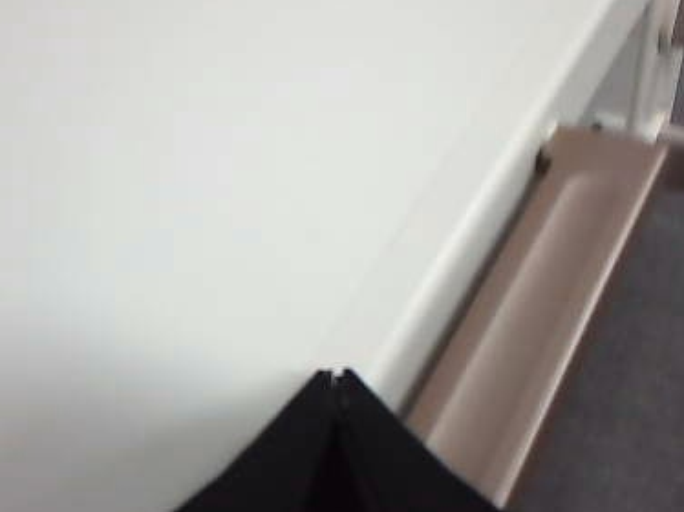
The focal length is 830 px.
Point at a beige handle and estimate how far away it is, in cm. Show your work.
Location: (540, 311)
Endpoints: (483, 279), (586, 327)
Span in pixels = sqrt((586 - 483)^2 + (327 - 279)^2) = 114 px
Actual span: about 2.3 cm
Distance = focal length * actual span / span in pixels = 830 * 2.3 / 114 = 16.7 cm
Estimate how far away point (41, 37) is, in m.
0.230
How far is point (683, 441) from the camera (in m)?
0.337
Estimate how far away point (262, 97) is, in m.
0.199
